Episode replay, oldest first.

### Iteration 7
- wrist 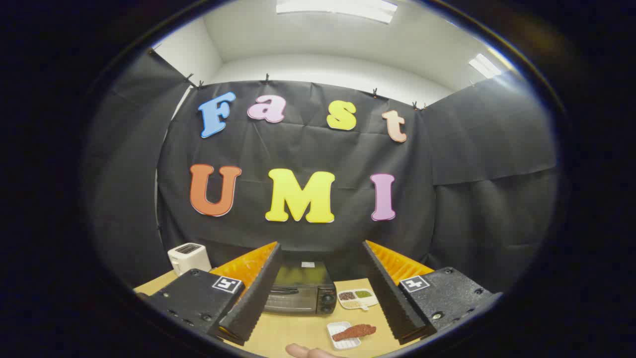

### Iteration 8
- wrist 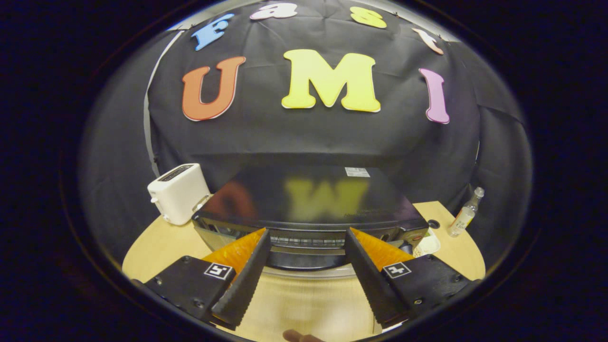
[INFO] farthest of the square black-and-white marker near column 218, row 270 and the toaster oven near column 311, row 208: the toaster oven
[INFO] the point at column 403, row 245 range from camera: 158 mm
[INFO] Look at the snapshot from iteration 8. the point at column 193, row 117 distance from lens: 445 mm
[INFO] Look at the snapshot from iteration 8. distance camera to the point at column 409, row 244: 157 mm
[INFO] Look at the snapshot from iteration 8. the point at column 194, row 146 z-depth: 494 mm
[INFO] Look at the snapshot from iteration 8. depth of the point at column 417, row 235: 149 mm
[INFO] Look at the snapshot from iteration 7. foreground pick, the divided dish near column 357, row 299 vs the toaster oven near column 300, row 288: the toaster oven
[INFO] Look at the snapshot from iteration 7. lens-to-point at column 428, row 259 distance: 779 mm
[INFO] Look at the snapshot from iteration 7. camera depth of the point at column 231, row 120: 771 mm
